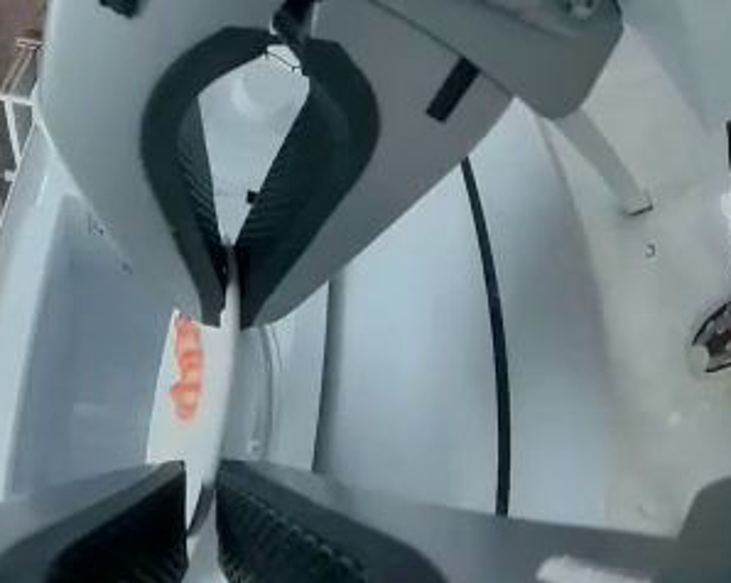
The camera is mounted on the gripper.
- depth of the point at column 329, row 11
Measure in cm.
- approximately 7.3 centimetres
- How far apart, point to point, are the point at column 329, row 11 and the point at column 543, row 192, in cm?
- approximately 17.3 centimetres
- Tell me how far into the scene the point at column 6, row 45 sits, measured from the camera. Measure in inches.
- approximately 59.2 inches
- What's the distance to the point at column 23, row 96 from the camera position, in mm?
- approximately 1445 millimetres
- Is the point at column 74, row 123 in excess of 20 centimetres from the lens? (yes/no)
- no
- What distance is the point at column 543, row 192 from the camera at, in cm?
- approximately 21.2 centimetres
